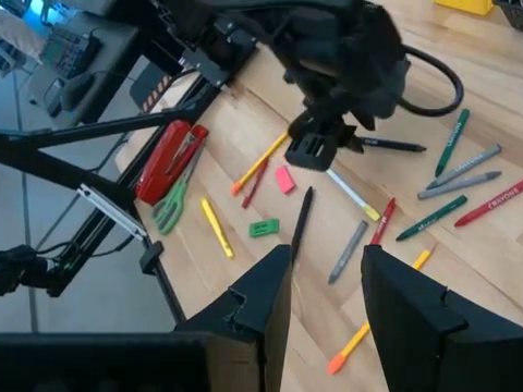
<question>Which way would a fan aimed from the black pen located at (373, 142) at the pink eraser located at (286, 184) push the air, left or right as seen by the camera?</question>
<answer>Left</answer>
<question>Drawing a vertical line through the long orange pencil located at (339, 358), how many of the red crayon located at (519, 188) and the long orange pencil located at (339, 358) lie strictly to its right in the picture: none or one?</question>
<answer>One</answer>
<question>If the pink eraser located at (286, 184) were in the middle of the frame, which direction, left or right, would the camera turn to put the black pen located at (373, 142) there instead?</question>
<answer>Right</answer>
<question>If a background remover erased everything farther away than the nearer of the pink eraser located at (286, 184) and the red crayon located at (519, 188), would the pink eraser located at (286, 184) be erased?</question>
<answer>Yes</answer>
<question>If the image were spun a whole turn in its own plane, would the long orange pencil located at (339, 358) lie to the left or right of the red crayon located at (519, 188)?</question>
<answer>Left</answer>
